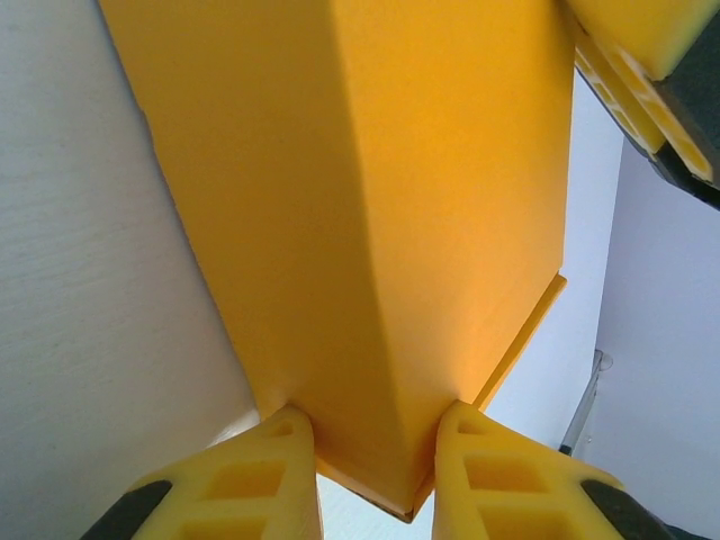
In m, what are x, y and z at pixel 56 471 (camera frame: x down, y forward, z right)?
(0.031, 0.068, -0.046)

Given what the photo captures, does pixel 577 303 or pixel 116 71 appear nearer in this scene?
pixel 116 71

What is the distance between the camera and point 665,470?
2.046ft

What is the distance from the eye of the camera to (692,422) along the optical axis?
22.95 inches

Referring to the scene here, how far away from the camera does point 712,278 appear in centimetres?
52.0

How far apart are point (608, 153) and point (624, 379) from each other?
346mm

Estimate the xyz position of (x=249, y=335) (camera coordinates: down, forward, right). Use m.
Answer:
(0.013, 0.086, -0.021)

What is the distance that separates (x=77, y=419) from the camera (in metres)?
0.068

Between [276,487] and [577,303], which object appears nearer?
[276,487]

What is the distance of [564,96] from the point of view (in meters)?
0.116

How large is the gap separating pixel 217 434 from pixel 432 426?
45mm

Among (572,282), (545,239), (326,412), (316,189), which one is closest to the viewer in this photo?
(316,189)

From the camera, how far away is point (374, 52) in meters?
0.054

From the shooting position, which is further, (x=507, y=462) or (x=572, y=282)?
(x=572, y=282)

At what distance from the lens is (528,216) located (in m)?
0.112

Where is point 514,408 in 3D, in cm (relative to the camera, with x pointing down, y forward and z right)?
(9.4, 29.8, 10.7)

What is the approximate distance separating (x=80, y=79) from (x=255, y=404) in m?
0.070

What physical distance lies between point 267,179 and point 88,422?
48mm

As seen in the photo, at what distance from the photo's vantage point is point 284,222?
66mm

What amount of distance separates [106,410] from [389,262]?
2.06 inches

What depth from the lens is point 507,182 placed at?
96 mm

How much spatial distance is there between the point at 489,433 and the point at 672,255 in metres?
0.591

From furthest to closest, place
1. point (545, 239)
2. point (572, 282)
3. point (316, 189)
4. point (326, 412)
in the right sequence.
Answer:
1. point (572, 282)
2. point (545, 239)
3. point (326, 412)
4. point (316, 189)
